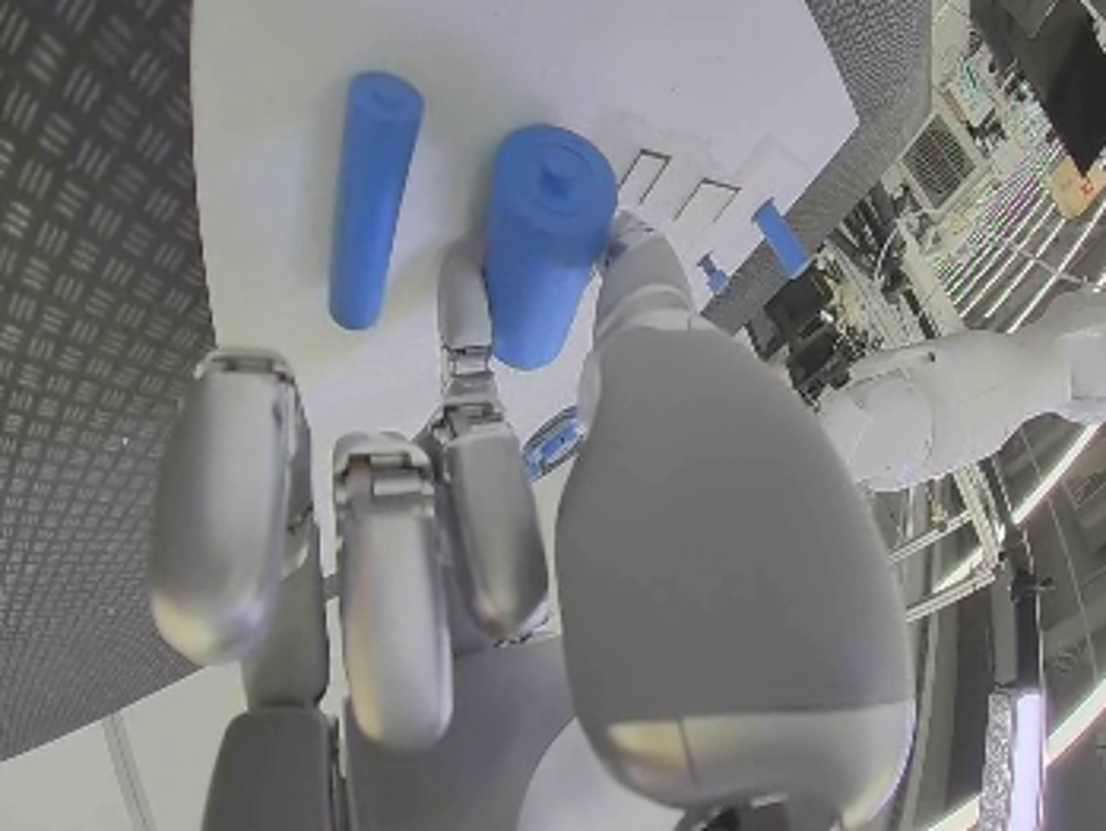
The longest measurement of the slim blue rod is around 49 mm.
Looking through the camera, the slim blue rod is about 77 mm away.
